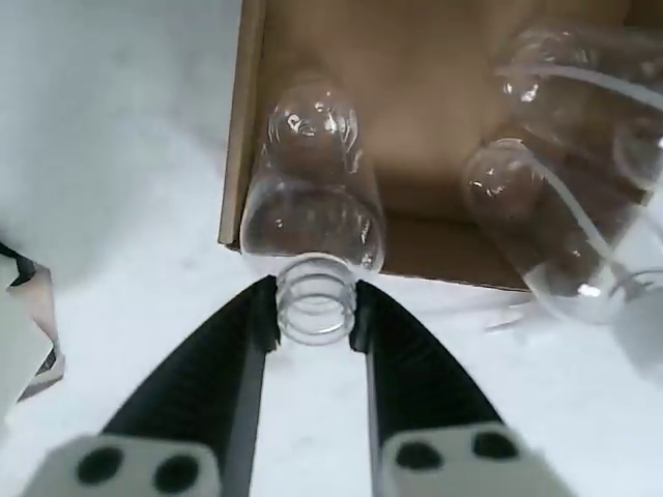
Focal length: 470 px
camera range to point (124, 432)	8.2 cm
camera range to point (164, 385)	9.4 cm
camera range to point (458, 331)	25.8 cm
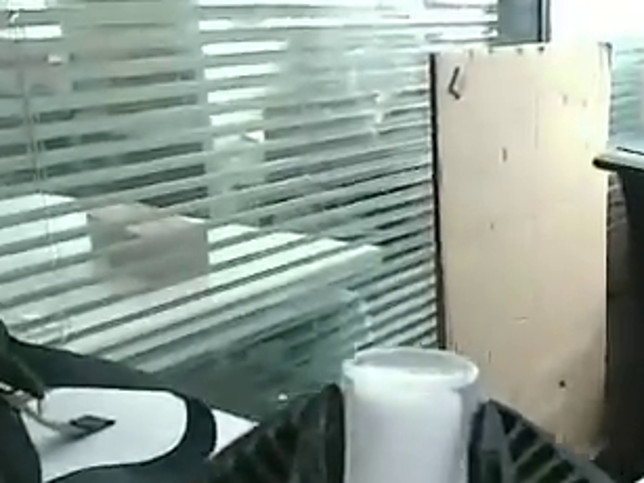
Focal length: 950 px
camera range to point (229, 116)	92.0 cm
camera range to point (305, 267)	102.8 cm
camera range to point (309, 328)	104.7 cm
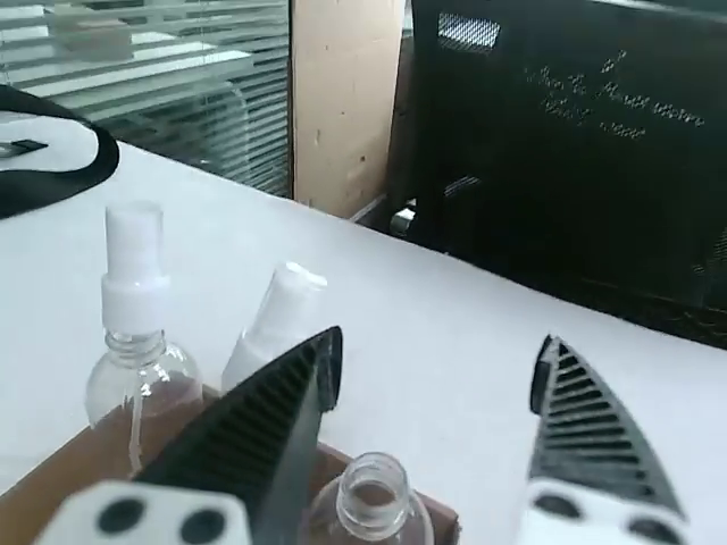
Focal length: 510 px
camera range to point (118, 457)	20.0 cm
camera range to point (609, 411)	9.9 cm
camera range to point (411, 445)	29.0 cm
